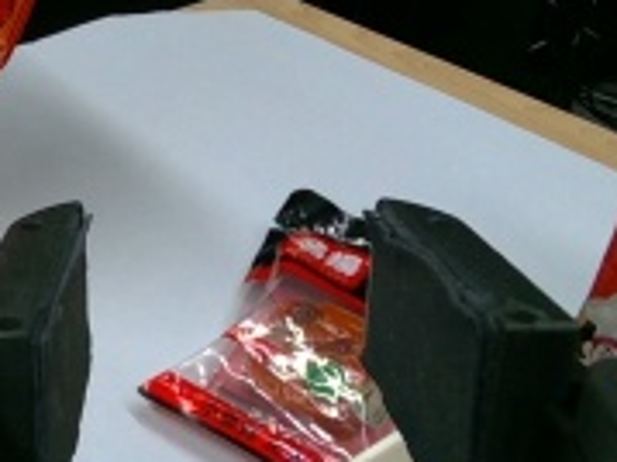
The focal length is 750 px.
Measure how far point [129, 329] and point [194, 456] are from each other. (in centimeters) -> 7.7 centimeters
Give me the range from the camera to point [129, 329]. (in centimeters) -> 34.4 centimeters
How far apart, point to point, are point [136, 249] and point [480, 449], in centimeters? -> 32.8 centimeters
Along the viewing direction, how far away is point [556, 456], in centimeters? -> 7.8 centimeters
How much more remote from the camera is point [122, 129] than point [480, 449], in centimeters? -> 40.3 centimeters
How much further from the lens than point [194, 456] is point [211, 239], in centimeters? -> 10.8 centimeters
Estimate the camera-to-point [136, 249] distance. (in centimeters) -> 38.9 centimeters
